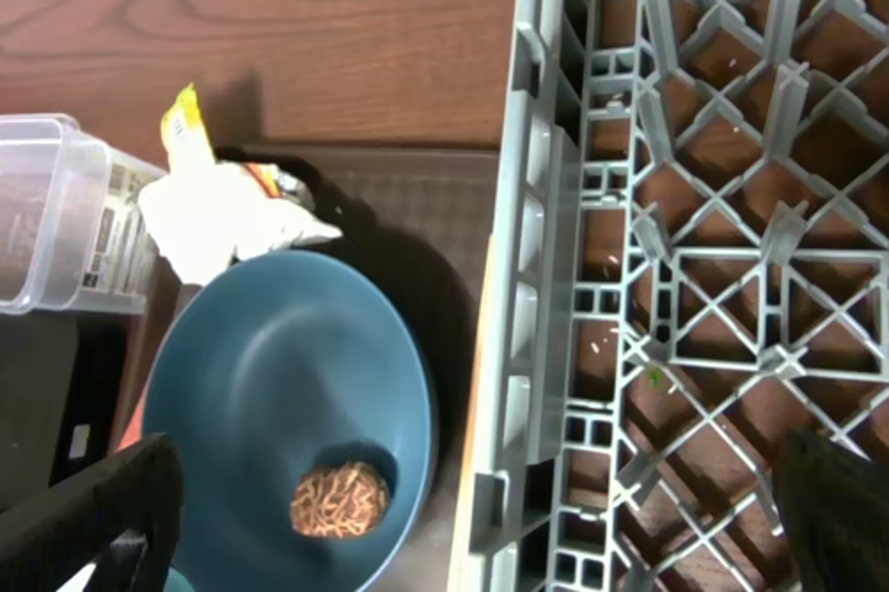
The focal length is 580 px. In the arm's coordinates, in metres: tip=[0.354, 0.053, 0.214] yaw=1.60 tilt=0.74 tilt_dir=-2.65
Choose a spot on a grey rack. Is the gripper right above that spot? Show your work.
Grey rack: pixel (591, 85)
Going straight down, the gripper lands at: (644, 426)
Gap right in the image ≈ -0.018 m
Gap up in the image ≈ 0.186 m
Image right, in the arm's axes = (cos(yaw), sin(yaw)) = (cos(1.60), sin(1.60)) = (-0.029, 1.000)
Image up, in the arm's axes = (-sin(yaw), cos(yaw)) = (-1.000, -0.029)
Move = gap right × image right + gap up × image up = -0.018 × (-0.029, 1.000) + 0.186 × (-1.000, -0.029) = (-0.185, -0.023) m
Goal = tip + move = (0.354, 0.053) + (-0.185, -0.023) = (0.169, 0.030) m
Distance to move = √((-0.185)² + (-0.023)²) = 0.186 m
Lined up (within 0.02 m)? 0.186 ≥ 0.02, so no
